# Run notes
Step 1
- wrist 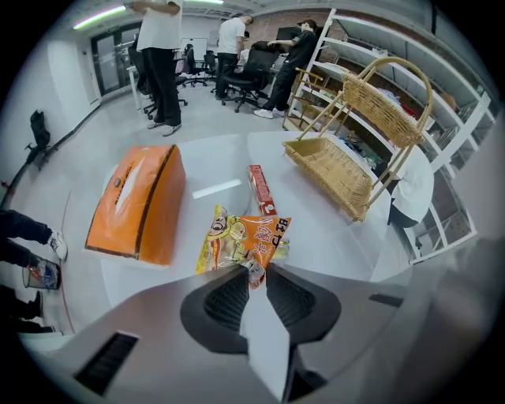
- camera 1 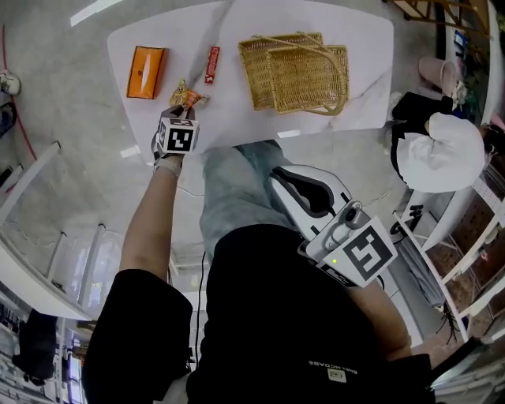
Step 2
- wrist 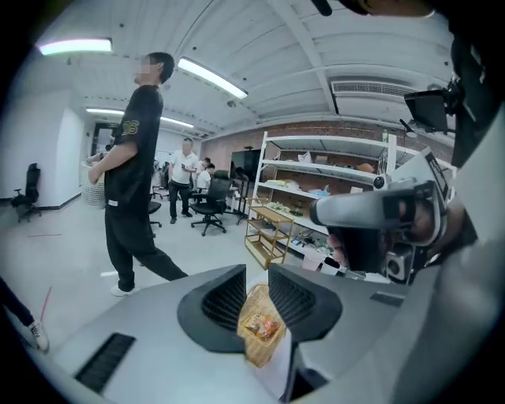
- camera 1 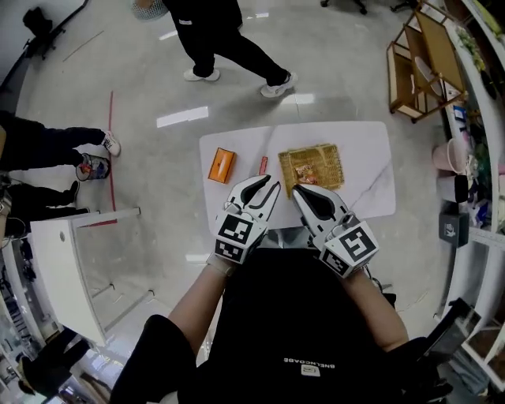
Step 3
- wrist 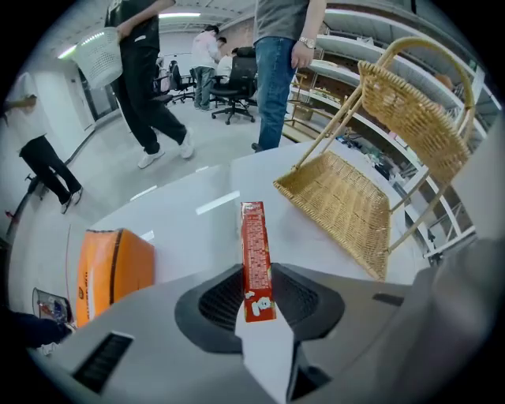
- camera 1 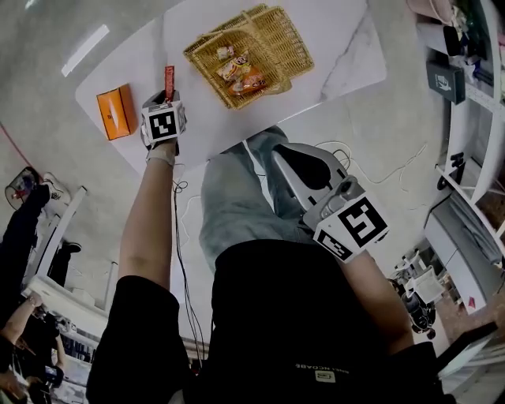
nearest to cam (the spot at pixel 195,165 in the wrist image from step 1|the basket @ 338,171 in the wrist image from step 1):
The spot at pixel 195,165 in the wrist image from step 1.
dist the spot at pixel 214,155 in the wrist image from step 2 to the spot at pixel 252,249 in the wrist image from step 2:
4.05 metres.
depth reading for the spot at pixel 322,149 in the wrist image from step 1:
0.34 metres.
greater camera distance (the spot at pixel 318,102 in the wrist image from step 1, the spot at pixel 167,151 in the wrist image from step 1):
The spot at pixel 318,102 in the wrist image from step 1.
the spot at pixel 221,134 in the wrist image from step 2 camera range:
3.88 metres.
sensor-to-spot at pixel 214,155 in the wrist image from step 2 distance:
4.36 metres.
